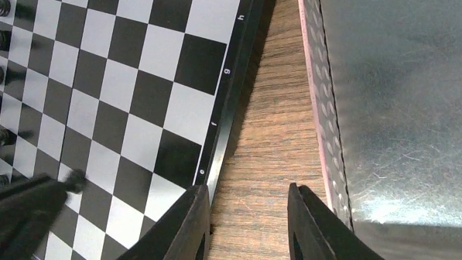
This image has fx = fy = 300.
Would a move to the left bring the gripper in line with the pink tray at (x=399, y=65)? no
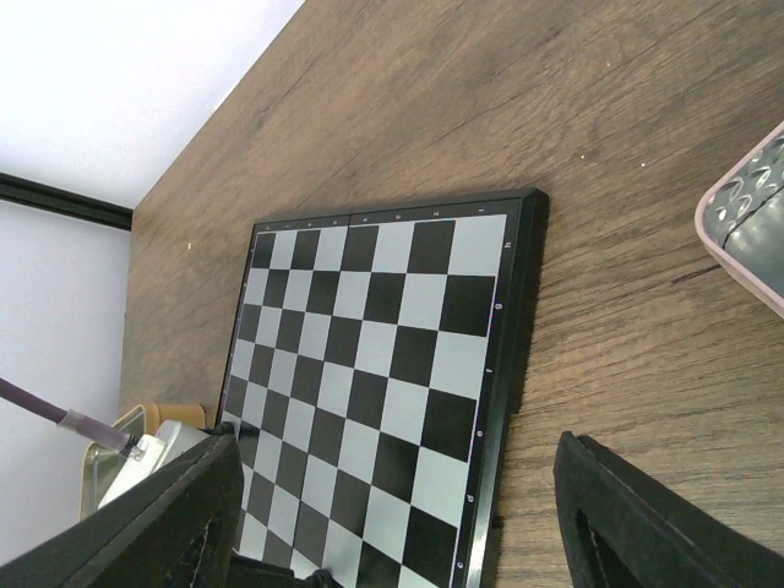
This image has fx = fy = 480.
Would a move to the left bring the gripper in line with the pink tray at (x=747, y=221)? no
